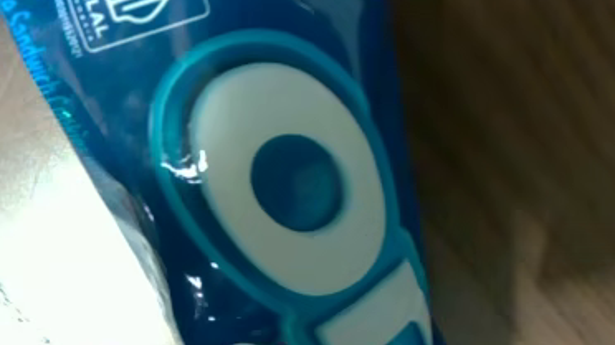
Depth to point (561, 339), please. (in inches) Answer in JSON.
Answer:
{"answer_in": 4.5}
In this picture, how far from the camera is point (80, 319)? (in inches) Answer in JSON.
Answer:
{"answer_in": 4.7}
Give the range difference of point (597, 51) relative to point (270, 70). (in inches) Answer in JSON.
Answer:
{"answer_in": 1.3}
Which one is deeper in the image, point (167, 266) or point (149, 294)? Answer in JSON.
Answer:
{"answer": "point (149, 294)"}
